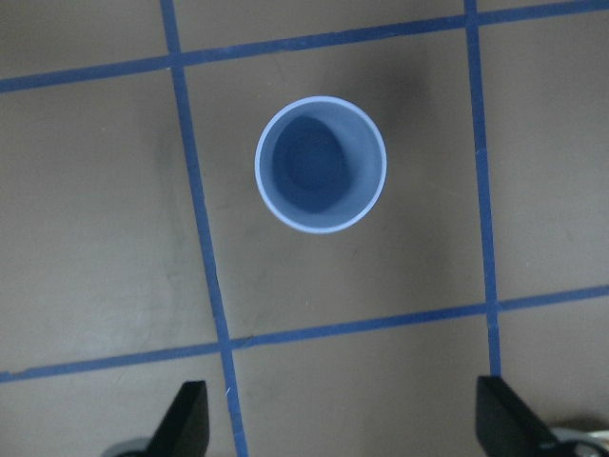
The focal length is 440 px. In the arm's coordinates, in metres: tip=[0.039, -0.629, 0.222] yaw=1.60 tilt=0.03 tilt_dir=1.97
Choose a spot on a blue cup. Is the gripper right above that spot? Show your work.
Blue cup: pixel (320, 167)
Going straight down, the gripper lands at: (313, 271)
Offset right in the picture ≈ 0.008 m
Offset up in the picture ≈ 0.087 m
Picture right, in the arm's axes = (cos(yaw), sin(yaw)) = (cos(1.60), sin(1.60)) = (-0.029, 1.000)
Picture up, in the arm's axes = (-sin(yaw), cos(yaw)) = (-1.000, -0.029)
Move = offset right * picture right + offset up * picture up = 0.008 * (-0.029, 1.000) + 0.087 * (-1.000, -0.029) = (-0.087, 0.005) m
New position = tip + move = (0.039, -0.629) + (-0.087, 0.005) = (-0.048, -0.624) m
Distance to move = sqrt((-0.087)^2 + 0.005^2) = 0.087 m
Lined up (within 0.02 m)? 0.087 >= 0.02, so no
